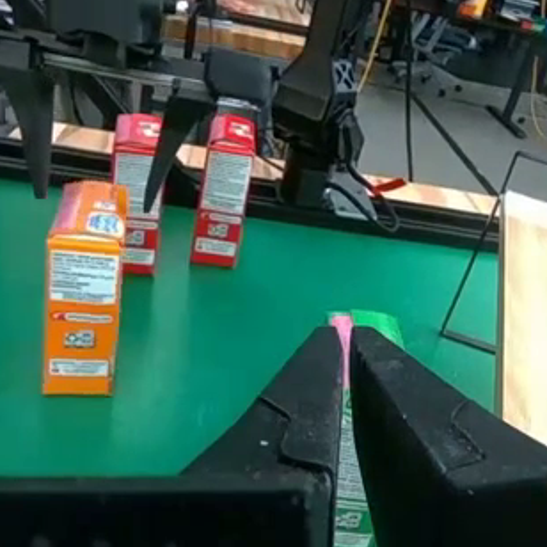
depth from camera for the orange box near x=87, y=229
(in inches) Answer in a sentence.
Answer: The orange box near x=87, y=229 sits 12.8 inches from the camera.
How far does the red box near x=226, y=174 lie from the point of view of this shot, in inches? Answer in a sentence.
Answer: Seen from the camera, the red box near x=226, y=174 lies at a depth of 19.4 inches.
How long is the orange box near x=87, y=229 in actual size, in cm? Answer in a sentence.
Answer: The maximum extent of the orange box near x=87, y=229 is roughly 13.8 centimetres.
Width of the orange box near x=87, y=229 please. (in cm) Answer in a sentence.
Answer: A gripper closing on the orange box near x=87, y=229 needs an opening of about 4.0 centimetres.
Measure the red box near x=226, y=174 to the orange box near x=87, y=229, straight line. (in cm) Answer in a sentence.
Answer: The Euclidean distance from the red box near x=226, y=174 to the orange box near x=87, y=229 measures 18.6 centimetres.
